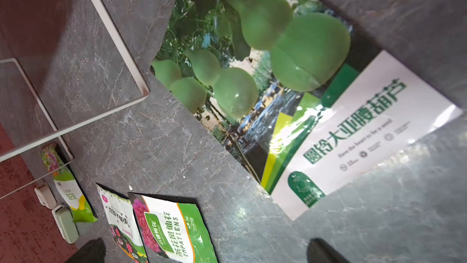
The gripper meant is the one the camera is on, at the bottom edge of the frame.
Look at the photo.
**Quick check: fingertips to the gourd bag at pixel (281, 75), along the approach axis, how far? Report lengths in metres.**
0.082 m.

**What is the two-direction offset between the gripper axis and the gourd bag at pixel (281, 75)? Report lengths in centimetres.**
Right by 5.2 cm, up by 5.4 cm.

